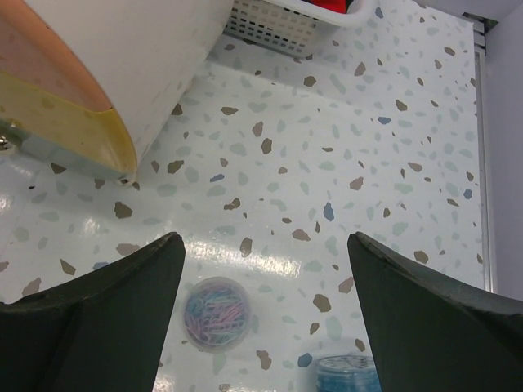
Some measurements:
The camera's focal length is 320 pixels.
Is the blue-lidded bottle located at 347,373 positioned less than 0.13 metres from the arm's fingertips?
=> No.
